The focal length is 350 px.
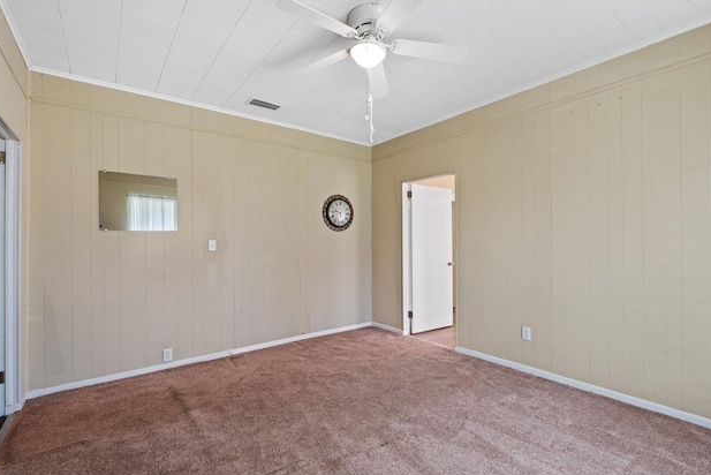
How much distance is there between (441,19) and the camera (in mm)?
2221

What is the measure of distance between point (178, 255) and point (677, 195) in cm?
414

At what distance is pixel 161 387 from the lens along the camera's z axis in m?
2.99

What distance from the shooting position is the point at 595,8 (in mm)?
2153

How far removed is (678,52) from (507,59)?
1088 millimetres

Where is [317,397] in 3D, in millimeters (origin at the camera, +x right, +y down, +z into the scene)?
(-299, 1261, 2803)

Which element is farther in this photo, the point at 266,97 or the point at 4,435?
the point at 266,97

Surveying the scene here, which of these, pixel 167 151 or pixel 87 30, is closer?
pixel 87 30

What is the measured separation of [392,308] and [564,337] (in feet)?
7.19

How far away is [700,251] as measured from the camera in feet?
7.71

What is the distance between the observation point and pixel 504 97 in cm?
344

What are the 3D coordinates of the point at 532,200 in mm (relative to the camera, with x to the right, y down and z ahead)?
(1630, -344, 3251)

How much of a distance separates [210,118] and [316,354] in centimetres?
276

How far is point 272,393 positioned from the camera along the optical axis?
287 centimetres

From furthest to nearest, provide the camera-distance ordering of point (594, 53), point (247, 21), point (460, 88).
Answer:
point (460, 88), point (594, 53), point (247, 21)

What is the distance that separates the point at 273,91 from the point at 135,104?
1.28 m

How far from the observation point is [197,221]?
3633mm

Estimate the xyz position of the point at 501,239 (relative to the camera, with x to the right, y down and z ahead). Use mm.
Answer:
(1451, 17, 3509)

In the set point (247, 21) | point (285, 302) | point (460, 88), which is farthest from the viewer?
point (285, 302)

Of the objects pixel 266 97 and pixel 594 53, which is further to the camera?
pixel 266 97

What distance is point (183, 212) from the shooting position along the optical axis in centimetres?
355

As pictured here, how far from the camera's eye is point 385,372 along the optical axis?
330 centimetres

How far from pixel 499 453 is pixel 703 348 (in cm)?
158
